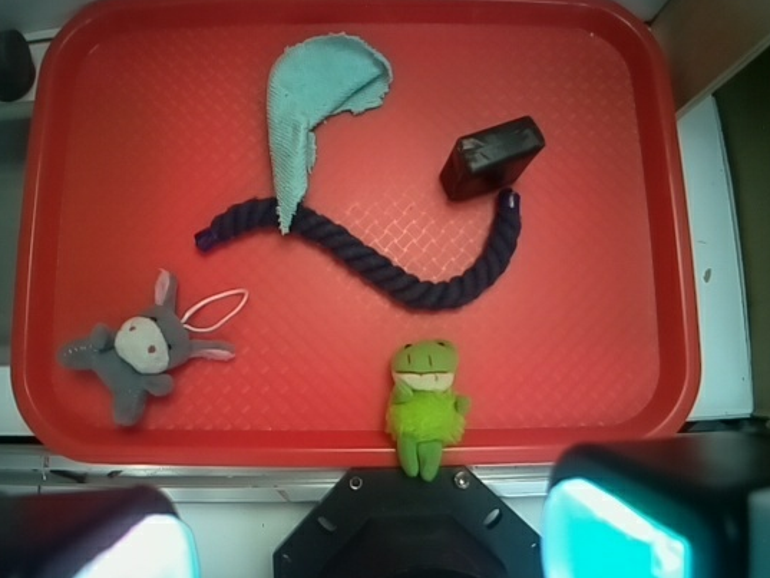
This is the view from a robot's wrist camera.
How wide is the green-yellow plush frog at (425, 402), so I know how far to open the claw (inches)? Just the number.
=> 1.8
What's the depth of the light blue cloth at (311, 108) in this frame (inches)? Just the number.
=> 11.8
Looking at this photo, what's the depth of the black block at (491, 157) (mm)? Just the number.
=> 272
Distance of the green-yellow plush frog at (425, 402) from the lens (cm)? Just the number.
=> 26.1
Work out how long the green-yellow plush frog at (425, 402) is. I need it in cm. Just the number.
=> 7.7
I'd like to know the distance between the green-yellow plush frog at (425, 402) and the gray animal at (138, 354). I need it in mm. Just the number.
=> 154
